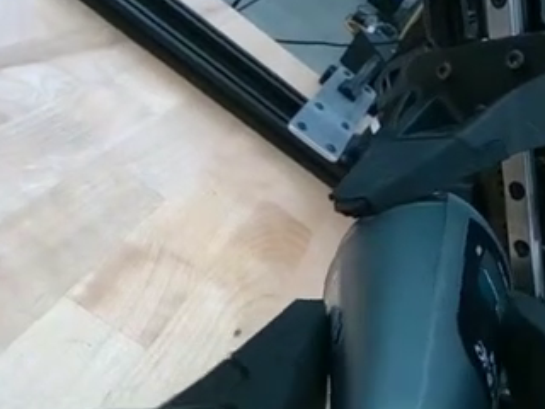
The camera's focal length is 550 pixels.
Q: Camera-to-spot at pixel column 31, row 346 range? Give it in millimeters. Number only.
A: 261
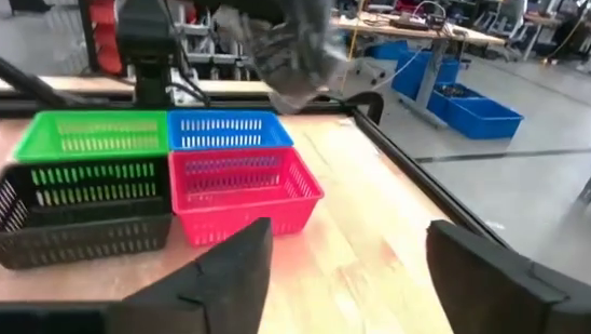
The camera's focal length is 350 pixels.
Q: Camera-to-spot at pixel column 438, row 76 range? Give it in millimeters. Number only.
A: 3150
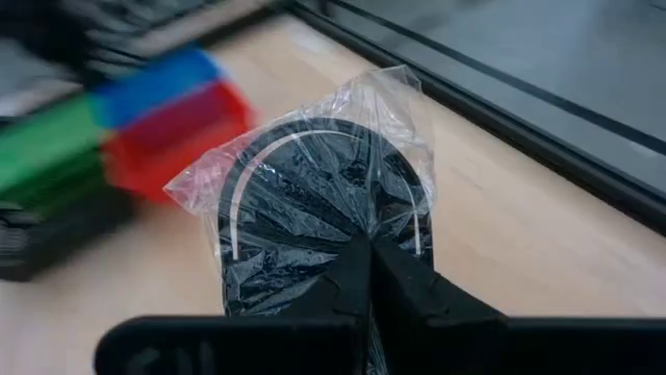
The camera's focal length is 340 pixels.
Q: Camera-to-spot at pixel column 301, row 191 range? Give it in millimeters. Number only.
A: 112
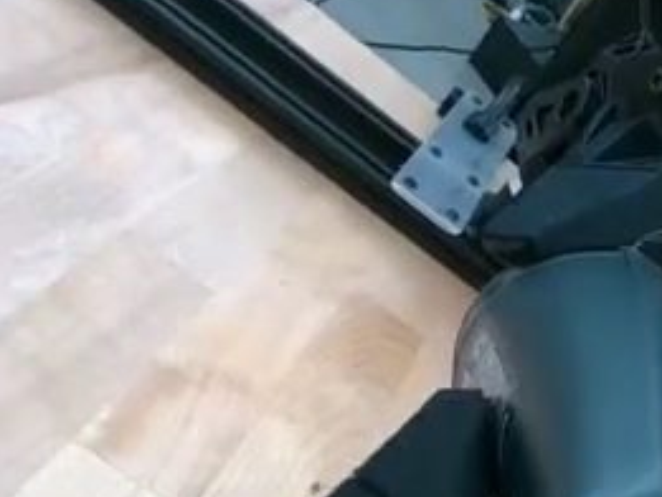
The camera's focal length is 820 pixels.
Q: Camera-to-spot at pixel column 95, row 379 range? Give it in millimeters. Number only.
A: 329
